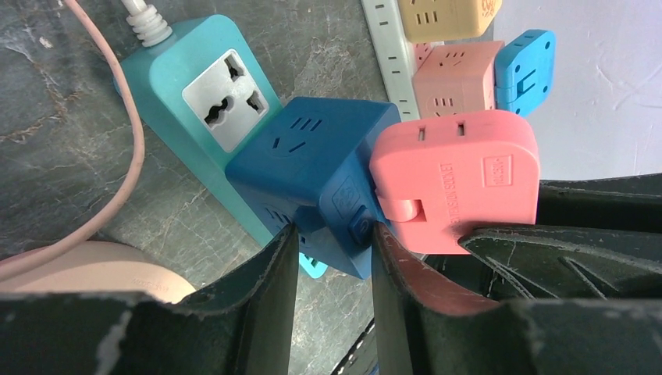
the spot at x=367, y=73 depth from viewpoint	0.284 metres
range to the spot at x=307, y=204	0.120 metres
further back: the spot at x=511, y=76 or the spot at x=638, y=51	the spot at x=638, y=51
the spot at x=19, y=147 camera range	0.119 metres
